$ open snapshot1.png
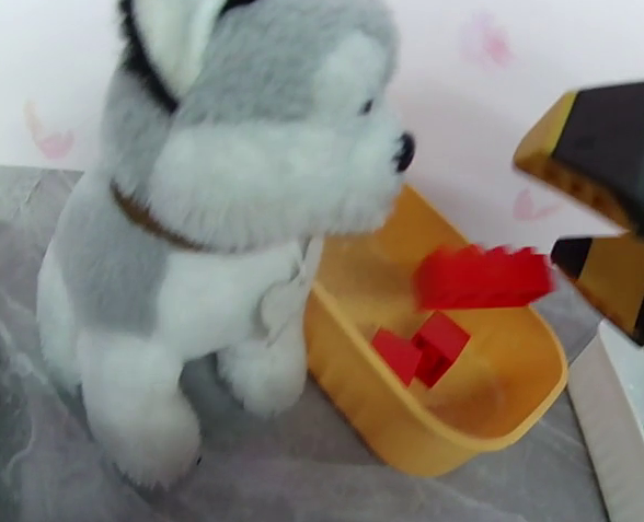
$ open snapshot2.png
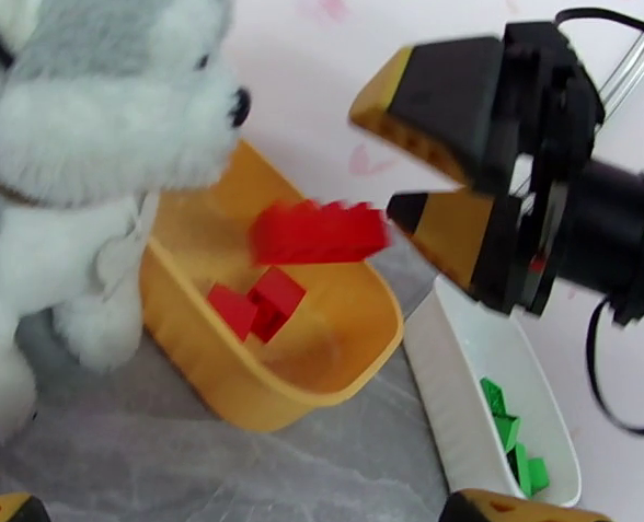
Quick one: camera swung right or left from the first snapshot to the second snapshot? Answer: Right.
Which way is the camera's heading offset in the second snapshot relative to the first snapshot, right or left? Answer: Right.
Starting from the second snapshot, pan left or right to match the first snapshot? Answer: Left.
